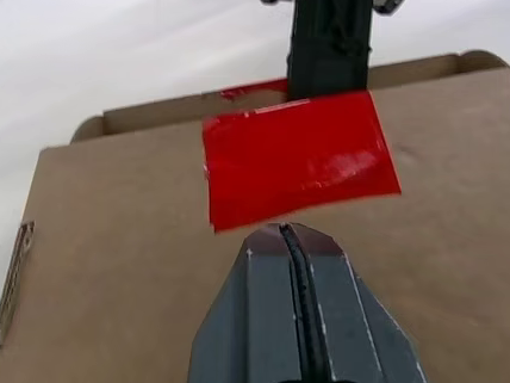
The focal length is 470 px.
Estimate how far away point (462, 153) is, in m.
0.118
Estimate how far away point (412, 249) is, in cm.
10.6
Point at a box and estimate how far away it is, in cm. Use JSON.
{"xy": [496, 259], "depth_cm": 10.1}
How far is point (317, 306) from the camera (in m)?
0.066
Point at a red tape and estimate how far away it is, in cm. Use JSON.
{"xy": [279, 160], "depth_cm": 12.3}
